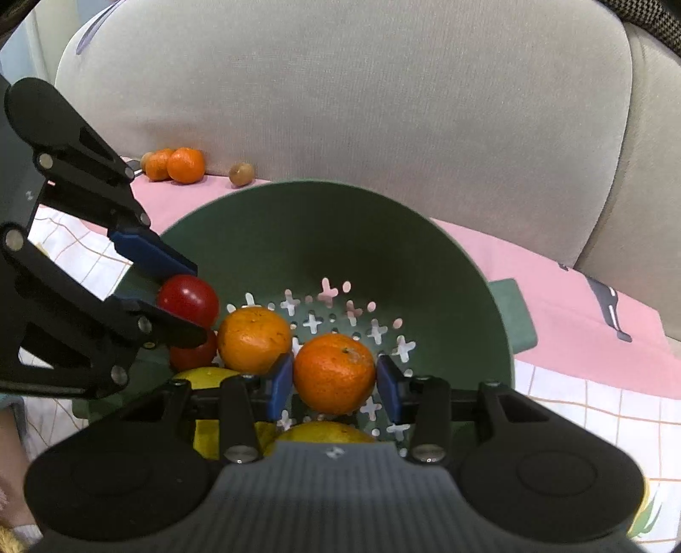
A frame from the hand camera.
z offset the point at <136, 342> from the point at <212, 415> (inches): 1.1
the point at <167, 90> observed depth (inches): 11.9
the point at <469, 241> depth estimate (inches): 10.3
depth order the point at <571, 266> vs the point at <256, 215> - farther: point at <571, 266>
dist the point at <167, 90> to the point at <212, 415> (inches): 15.5
